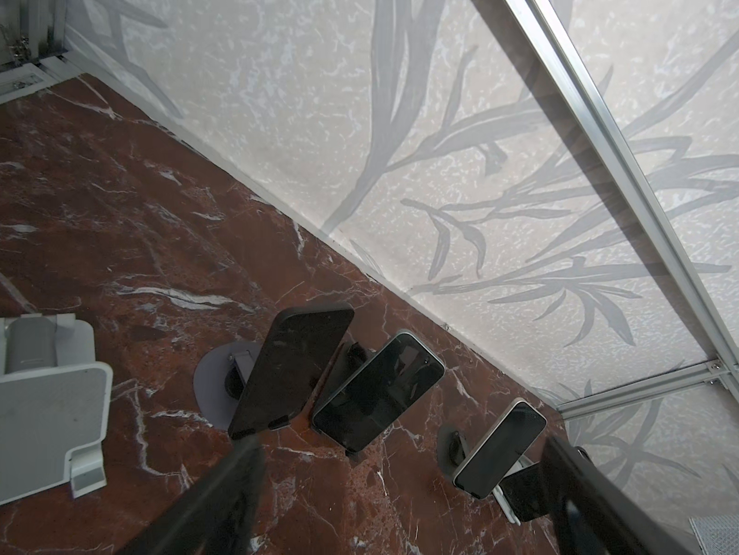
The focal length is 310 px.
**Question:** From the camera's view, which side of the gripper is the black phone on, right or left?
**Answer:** Left

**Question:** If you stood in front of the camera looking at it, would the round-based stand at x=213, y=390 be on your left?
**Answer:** No

